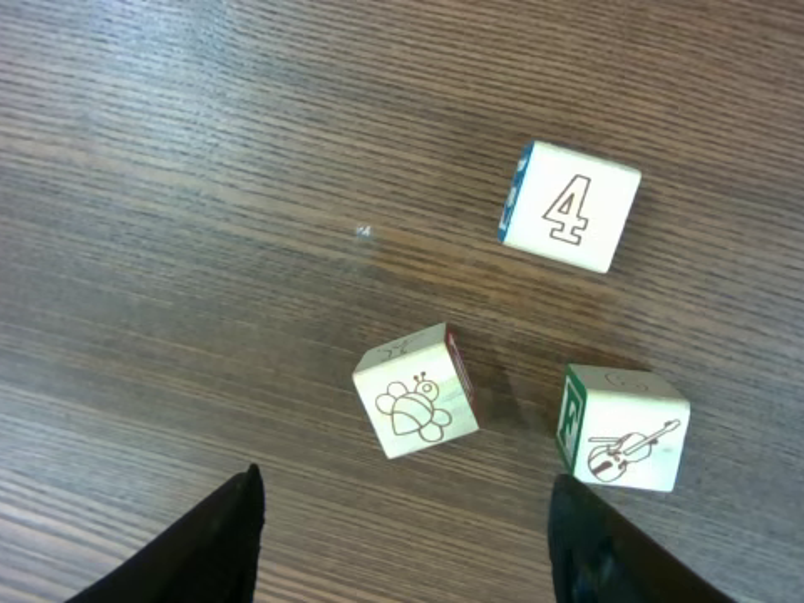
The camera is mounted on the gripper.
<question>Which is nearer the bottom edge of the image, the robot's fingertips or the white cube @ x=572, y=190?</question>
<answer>The robot's fingertips are nearer the bottom of the image than the white cube @ x=572, y=190.</answer>
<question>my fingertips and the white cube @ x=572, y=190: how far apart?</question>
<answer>Estimated at 3.7 in.</answer>
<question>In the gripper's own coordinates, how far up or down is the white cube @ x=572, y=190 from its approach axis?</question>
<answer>The gripper should go 1.5 in up.</answer>
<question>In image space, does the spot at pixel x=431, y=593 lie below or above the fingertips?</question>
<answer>In the picture, the spot at pixel x=431, y=593 is below the fingertips.</answer>
